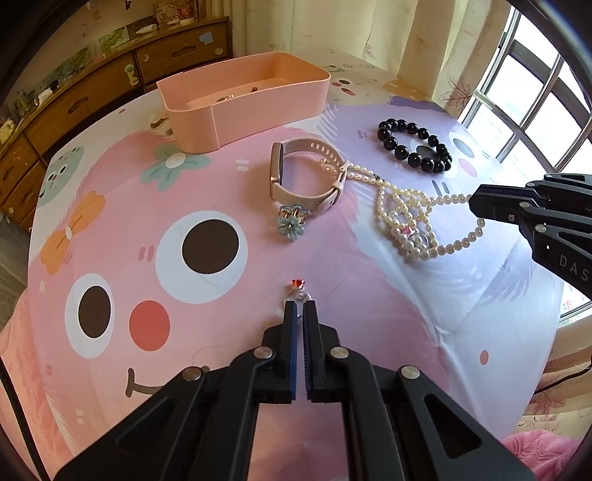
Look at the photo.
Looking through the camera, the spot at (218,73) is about 0.215 m away.
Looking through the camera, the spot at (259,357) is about 0.074 m away.
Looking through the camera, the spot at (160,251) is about 0.144 m away.
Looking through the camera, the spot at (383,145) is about 0.204 m away.
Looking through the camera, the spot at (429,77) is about 0.268 m away.
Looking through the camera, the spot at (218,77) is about 0.221 m away.
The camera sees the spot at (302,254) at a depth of 0.151 m.
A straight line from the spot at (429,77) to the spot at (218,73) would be 0.358 m long.
